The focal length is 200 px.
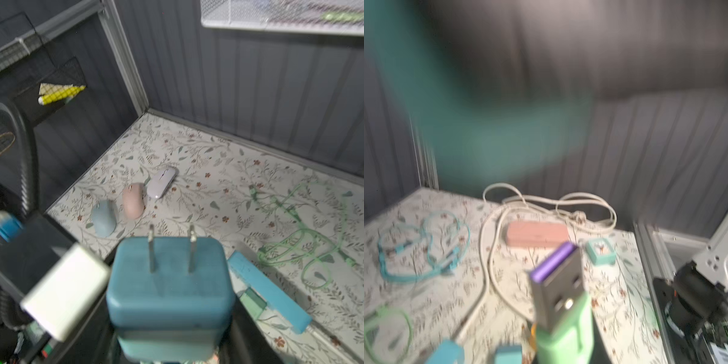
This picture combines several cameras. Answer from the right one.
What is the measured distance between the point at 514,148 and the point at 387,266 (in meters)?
0.40

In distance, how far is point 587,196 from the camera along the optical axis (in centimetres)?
66.4

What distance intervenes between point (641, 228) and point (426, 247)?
0.61 m

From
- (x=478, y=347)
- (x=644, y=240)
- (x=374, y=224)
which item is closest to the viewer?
(x=478, y=347)

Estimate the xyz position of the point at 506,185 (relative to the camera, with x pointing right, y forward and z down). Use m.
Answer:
(-0.130, 0.716, 0.011)

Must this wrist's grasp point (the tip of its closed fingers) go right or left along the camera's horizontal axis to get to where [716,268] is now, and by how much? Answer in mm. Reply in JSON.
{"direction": "right", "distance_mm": 274}

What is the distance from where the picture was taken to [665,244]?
0.60m

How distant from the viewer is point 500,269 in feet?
1.57

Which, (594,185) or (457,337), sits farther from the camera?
(594,185)

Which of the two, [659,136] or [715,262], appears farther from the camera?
[659,136]

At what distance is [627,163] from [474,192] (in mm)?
530

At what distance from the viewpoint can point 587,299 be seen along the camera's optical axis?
86mm

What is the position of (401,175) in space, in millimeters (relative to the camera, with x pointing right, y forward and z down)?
(-434, 679, -20)

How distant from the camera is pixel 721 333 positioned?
0.39 meters

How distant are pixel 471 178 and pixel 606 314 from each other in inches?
22.19

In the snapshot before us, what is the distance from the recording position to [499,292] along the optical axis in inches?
16.68

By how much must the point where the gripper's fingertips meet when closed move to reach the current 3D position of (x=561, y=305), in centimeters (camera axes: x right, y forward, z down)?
(-0.6, -2.2, -0.9)

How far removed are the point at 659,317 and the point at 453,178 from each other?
27.91 inches

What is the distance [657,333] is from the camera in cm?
38.1

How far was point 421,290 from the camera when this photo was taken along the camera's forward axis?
42.5 cm

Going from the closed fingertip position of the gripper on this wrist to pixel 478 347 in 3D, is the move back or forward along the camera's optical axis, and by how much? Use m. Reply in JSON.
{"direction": "forward", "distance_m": 0.254}

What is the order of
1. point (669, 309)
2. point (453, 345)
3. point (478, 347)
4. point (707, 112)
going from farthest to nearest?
point (707, 112) > point (669, 309) > point (478, 347) > point (453, 345)

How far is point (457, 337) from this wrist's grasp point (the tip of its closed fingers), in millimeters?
360

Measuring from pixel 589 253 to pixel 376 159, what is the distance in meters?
0.60

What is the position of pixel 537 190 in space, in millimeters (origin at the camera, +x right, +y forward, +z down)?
(-24, 701, 27)

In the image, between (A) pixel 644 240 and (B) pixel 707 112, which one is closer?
(B) pixel 707 112

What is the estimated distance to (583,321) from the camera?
7.2 cm
